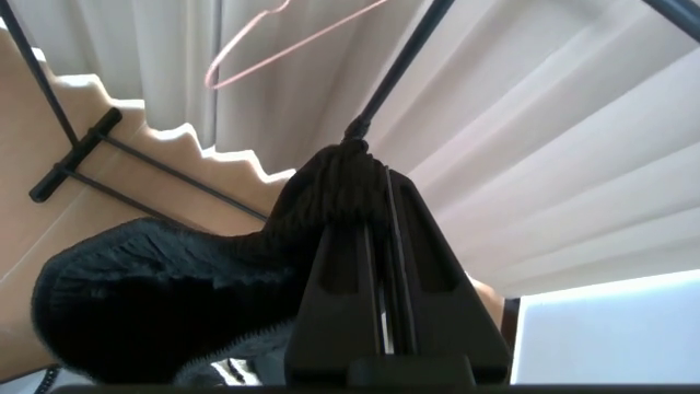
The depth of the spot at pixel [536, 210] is 1101mm.
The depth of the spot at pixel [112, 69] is 1077mm.
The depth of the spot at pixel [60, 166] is 1104mm.
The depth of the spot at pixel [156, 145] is 1236mm.
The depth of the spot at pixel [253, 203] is 1285mm.
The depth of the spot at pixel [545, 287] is 1245mm.
